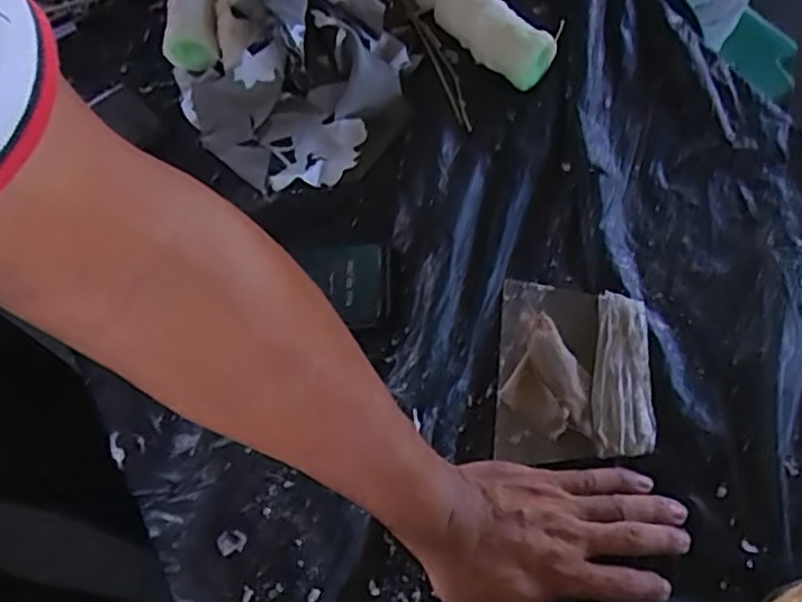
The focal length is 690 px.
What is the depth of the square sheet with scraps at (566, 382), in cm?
50.2
